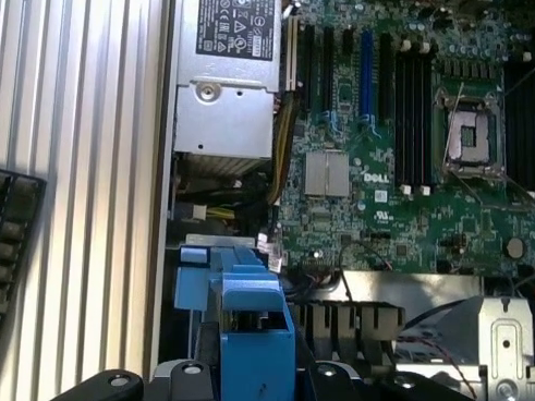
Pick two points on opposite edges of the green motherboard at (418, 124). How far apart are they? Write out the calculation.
Physical size ≈ 28.4 cm
Endpoints: (412, 273), (423, 1)
Apparent size = √((423 - 412)² + (273 - 1)²) = 272 px
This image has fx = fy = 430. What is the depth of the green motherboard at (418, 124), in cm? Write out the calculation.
Depth = focal length × physical size / apparent size = 430 × 28.4 / 272 = 44.9 cm
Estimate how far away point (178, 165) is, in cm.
29.2
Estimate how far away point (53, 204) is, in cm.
42.0
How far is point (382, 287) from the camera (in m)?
0.429
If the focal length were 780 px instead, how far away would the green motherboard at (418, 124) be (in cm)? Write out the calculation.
Depth = focal length × physical size / apparent size = 780 × 28.4 / 272 = 81.4 cm
